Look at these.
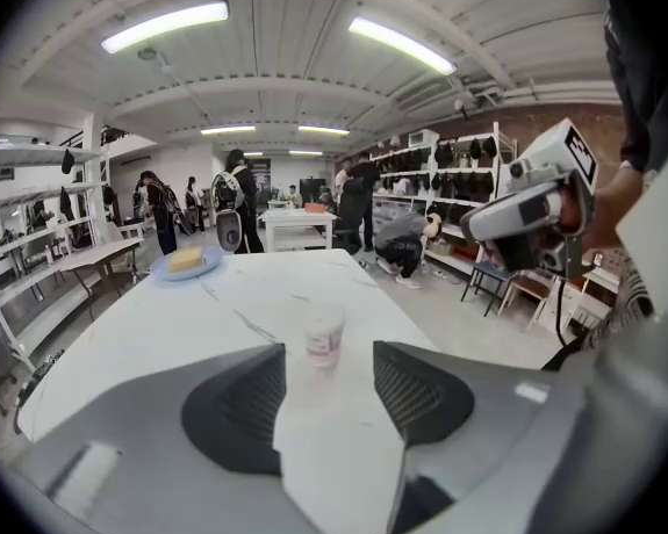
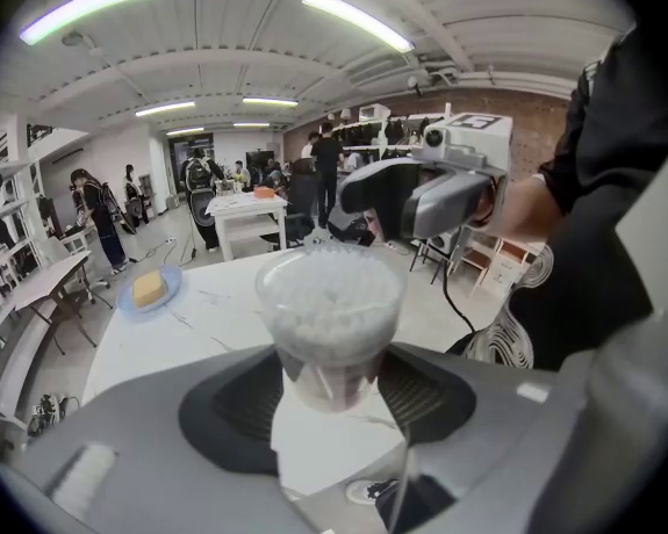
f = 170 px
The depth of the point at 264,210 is 131cm.
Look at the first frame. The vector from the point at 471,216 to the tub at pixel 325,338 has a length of 20cm.
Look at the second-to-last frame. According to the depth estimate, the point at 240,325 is 28cm from the camera.
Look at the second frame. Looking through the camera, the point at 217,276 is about 53cm away.
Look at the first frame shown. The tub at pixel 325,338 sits 20cm from the camera.
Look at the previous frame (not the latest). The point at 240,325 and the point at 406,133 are 469cm apart.
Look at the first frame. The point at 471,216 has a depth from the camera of 14cm.
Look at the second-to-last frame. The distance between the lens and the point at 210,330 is 26cm.
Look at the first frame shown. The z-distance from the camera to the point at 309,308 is 35cm.
